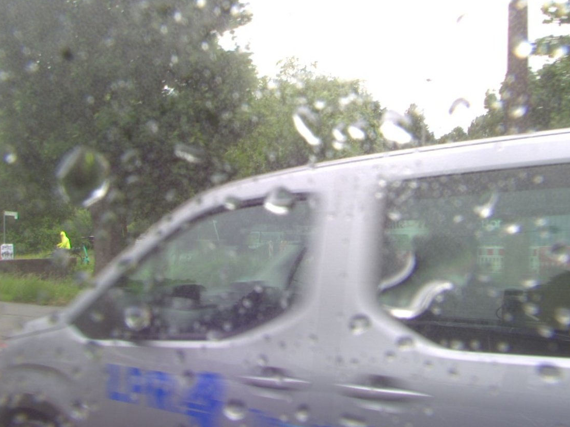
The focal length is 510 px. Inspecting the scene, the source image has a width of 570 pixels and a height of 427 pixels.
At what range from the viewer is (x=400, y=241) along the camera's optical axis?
162 cm

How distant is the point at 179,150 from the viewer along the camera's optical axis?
10472mm

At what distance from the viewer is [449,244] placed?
1.46 meters

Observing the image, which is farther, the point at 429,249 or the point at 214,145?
the point at 214,145

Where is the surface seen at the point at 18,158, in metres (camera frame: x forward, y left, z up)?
(11.72, 6.20, 1.22)

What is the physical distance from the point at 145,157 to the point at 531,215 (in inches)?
432

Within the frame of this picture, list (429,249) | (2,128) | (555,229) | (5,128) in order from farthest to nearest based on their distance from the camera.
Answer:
(2,128) > (5,128) > (429,249) > (555,229)

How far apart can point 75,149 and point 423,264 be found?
1007 centimetres

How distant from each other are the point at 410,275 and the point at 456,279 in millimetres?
150

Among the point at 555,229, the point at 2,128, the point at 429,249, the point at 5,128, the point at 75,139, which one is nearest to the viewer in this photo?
the point at 555,229

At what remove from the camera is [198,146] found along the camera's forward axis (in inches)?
413

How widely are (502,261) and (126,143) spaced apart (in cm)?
973

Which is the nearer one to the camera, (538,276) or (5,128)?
(538,276)

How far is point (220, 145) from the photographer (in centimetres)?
1081

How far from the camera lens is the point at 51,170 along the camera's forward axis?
38.1ft

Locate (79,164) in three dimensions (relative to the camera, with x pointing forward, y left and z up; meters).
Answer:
(11.28, 4.58, 1.04)

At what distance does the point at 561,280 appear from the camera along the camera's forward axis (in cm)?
155

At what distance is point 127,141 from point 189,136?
134cm

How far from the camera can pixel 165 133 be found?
33.9 ft

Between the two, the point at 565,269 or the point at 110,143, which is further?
the point at 110,143

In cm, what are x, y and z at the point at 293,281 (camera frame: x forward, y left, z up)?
(177, -3, -23)

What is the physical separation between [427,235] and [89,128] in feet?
33.6

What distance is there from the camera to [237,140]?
37.6ft
